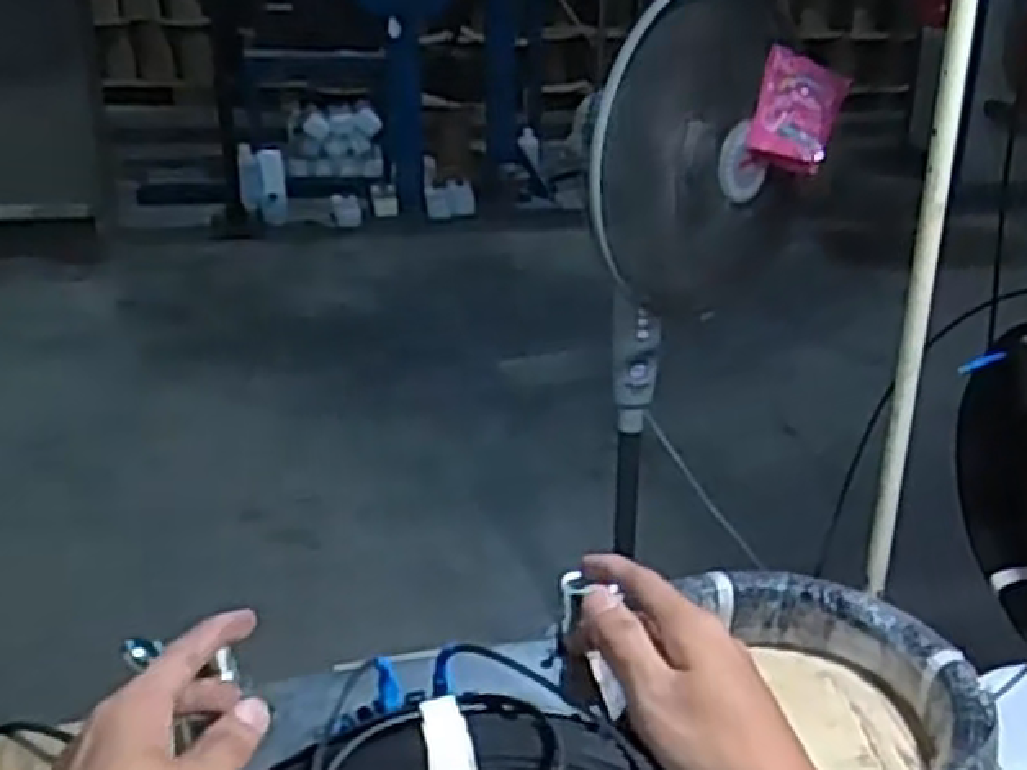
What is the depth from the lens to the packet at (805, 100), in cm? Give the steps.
Edges: (812, 59), (774, 164)
True size across the line of sight ≈ 14.1 cm
Apparent size = √((812 - 774)² + (164 - 59)²) = 112 px
Focal length ≈ 1200 px
Depth = focal length × true size / apparent size = 1200 × 14.1 / 112 = 151.1 cm
